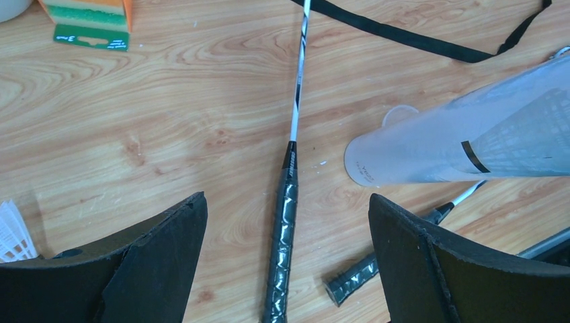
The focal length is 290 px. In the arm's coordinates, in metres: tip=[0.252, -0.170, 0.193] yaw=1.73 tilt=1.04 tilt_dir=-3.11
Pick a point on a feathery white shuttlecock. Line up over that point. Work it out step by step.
Feathery white shuttlecock: at (17, 243)
Going straight down, the gripper lands at: (250, 201)
Gap right in the image ≈ -0.204 m
Gap up in the image ≈ -0.040 m
Image right, in the arm's axes = (cos(yaw), sin(yaw)) = (cos(1.73), sin(1.73)) = (-0.159, 0.987)
Image up, in the arm's axes = (-sin(yaw), cos(yaw)) = (-0.987, -0.159)
Move = gap right × image right + gap up × image up = -0.204 × (-0.159, 0.987) + (-0.040) × (-0.987, -0.159) = (0.072, -0.195) m
Target = tip + move = (0.252, -0.170) + (0.072, -0.195) = (0.324, -0.365) m
Distance to move = √(0.072² + (-0.195)²) = 0.208 m
Lined up before moving (within 0.02 m)? 0.208 ≥ 0.02, so no
